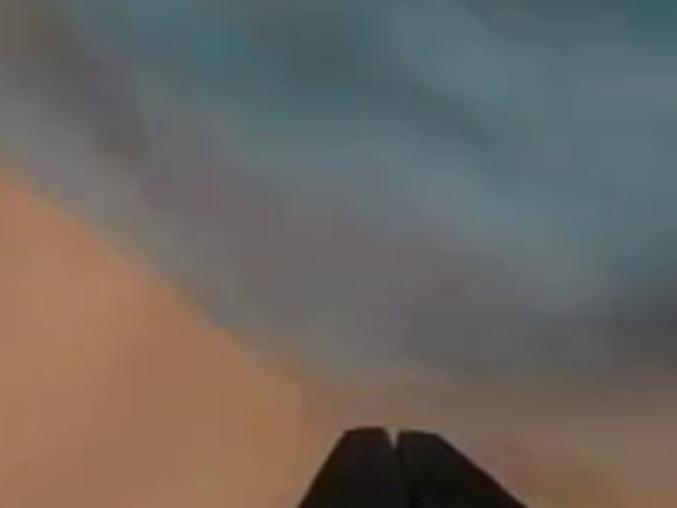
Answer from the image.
> In terms of distance from the camera, does the point at column 380, row 502 exceed the point at column 255, row 367? Write 1 for yes and 0 for no.
0
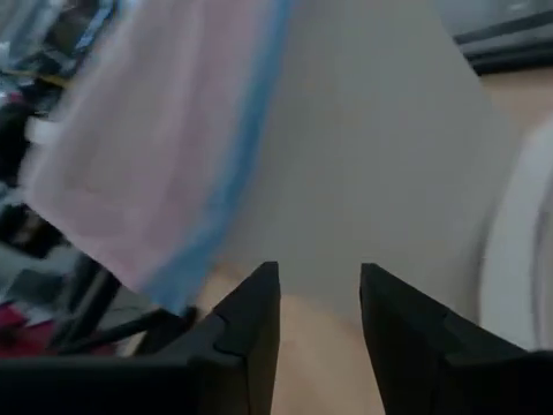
> In terms of distance from the camera, does the point at column 196, row 73 exceed the point at column 417, row 312? Write 1 for yes and 0 for no.
1
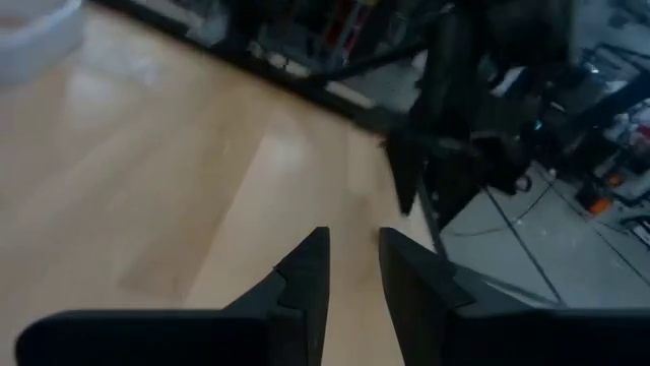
> In terms of distance from the camera, does the point at column 69, row 165 exceed the point at column 295, row 70? Write 1 for yes and 0 for no.
0
